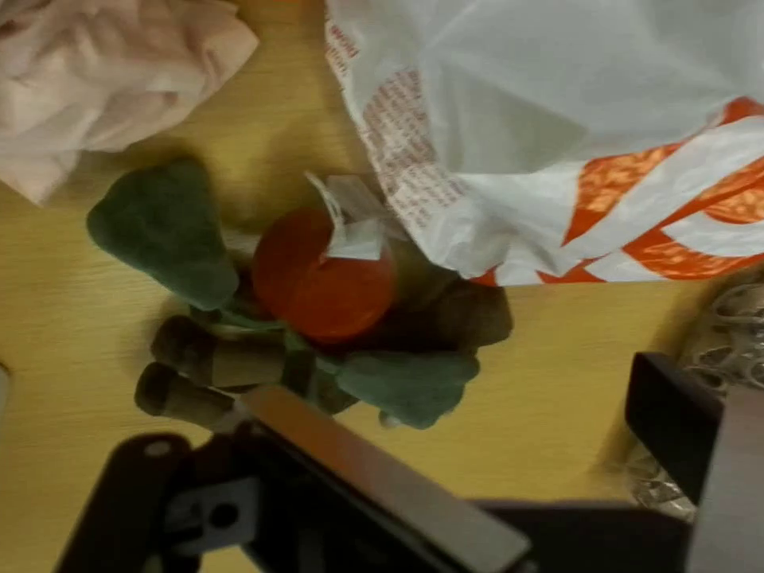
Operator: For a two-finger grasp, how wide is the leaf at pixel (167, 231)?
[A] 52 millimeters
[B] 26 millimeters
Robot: A
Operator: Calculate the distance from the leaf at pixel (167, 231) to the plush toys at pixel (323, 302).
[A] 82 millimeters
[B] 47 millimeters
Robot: A
